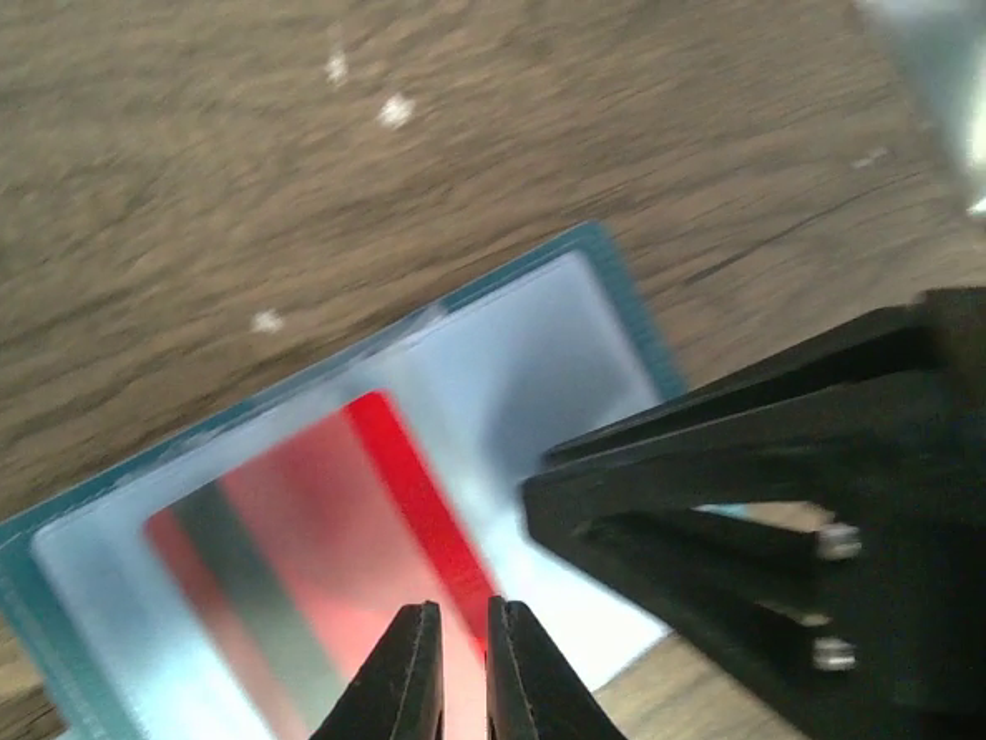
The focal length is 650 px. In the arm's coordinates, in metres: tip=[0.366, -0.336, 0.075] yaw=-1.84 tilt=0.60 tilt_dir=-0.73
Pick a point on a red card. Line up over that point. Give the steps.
Red card: at (297, 555)
Spot straight below the gripper: (402, 586)
Offset right in the image ≈ -0.022 m
Offset up in the image ≈ 0.007 m
Image right, in the arm's axes = (cos(yaw), sin(yaw)) = (cos(-1.84), sin(-1.84)) = (-0.266, -0.964)
Image up, in the arm's axes = (-sin(yaw), cos(yaw)) = (0.964, -0.266)
Move = offset right × image right + offset up × image up = -0.022 × (-0.266, -0.964) + 0.007 × (0.964, -0.266) = (0.013, 0.019) m
New position = tip + move = (0.366, -0.336) + (0.013, 0.019) = (0.379, -0.317) m
Length of the move = √(0.013² + 0.019²) = 0.023 m
Lined up to begin with (within 0.02 m)? 0.023 ≥ 0.02, so no
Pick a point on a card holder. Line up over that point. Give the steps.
Card holder: at (472, 365)
Spot straight below the gripper: (402, 586)
Offset right in the image ≈ 0.020 m
Offset up in the image ≈ 0.051 m
Image right, in the arm's axes = (cos(yaw), sin(yaw)) = (cos(-1.84), sin(-1.84)) = (-0.266, -0.964)
Image up, in the arm's axes = (-sin(yaw), cos(yaw)) = (0.964, -0.266)
Move = offset right × image right + offset up × image up = 0.020 × (-0.266, -0.964) + 0.051 × (0.964, -0.266) = (0.044, -0.033) m
New position = tip + move = (0.366, -0.336) + (0.044, -0.033) = (0.410, -0.369) m
Length of the move = √(0.044² + (-0.033)²) = 0.055 m
Lined up to begin with (within 0.02 m)? 0.055 ≥ 0.02, so no
